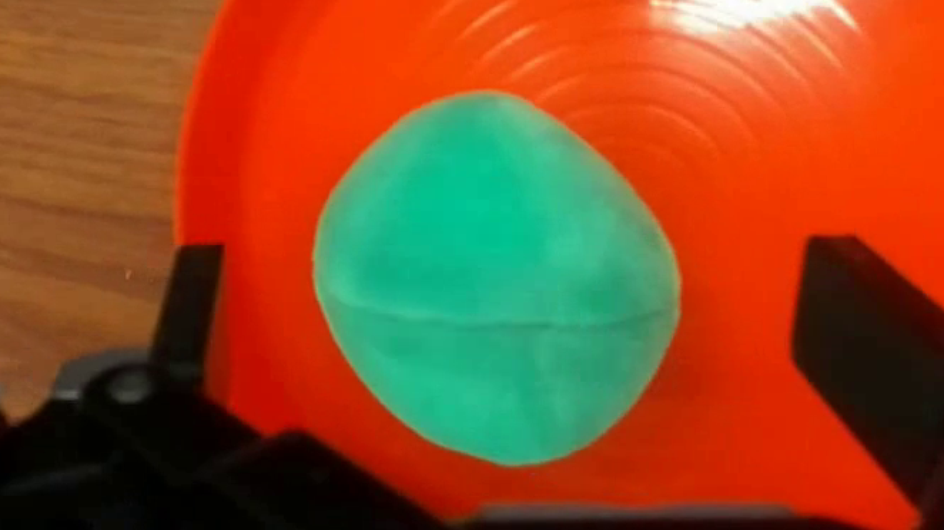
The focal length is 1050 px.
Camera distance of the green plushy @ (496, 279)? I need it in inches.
6.8 in
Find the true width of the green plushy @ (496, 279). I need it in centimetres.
6.5 cm
